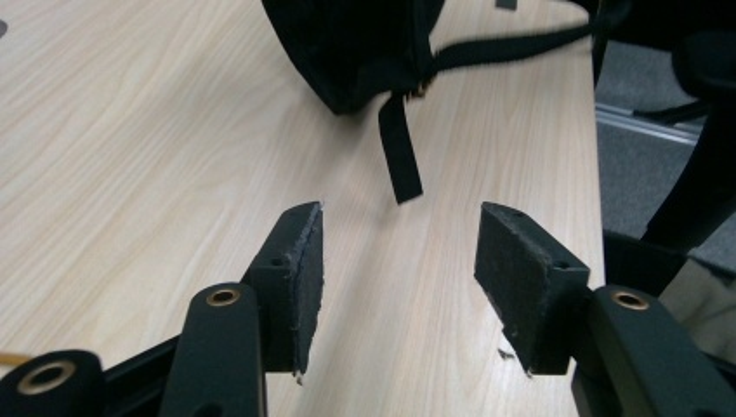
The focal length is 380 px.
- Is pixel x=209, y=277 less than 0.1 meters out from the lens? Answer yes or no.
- No.
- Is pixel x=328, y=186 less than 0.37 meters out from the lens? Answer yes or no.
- Yes.
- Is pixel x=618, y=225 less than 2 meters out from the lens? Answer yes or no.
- Yes.
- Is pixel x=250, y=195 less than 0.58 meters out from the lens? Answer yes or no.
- Yes.
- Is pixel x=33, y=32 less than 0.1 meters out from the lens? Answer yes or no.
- No.
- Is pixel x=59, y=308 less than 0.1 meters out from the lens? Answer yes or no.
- No.
